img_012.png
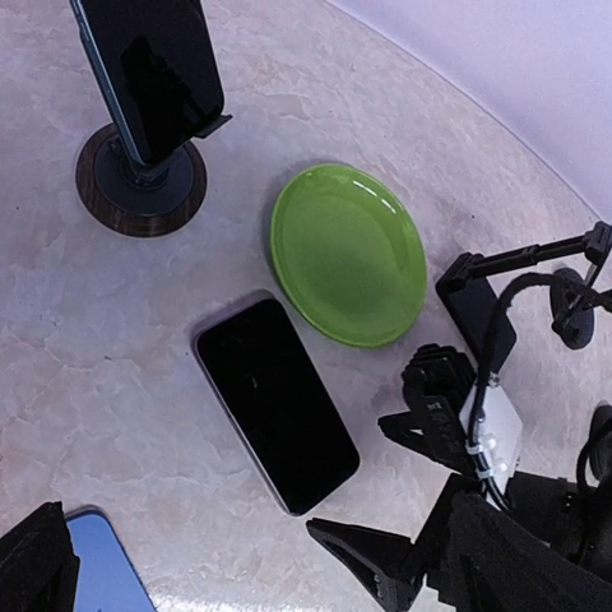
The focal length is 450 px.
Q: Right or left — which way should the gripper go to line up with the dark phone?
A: left
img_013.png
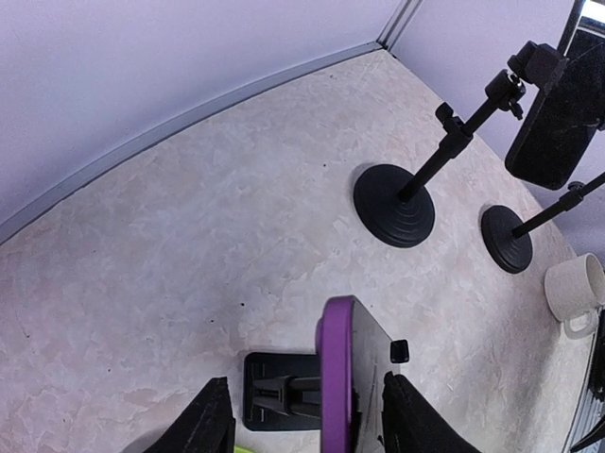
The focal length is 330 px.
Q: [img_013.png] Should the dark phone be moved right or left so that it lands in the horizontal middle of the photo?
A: left
